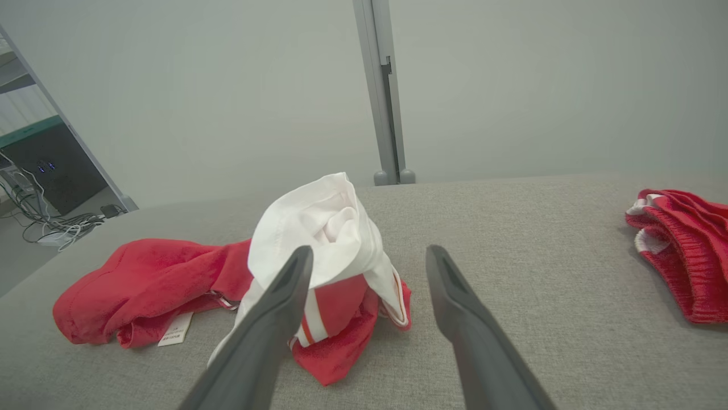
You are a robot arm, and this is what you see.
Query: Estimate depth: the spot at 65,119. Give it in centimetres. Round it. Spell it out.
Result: Eighty-six centimetres.
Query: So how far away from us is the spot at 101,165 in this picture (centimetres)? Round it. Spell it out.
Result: Ninety-six centimetres.
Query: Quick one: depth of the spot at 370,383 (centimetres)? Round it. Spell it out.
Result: Twenty centimetres.
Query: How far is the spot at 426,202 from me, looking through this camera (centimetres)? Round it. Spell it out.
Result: Thirty-seven centimetres.
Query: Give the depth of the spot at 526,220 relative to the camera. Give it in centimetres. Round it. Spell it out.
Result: Thirty centimetres.
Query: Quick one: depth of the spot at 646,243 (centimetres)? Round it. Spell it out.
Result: Twenty-four centimetres.
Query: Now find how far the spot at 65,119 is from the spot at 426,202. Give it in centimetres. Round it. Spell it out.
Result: One hundred twenty centimetres.
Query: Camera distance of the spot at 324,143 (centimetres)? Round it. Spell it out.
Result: Seventy-five centimetres.
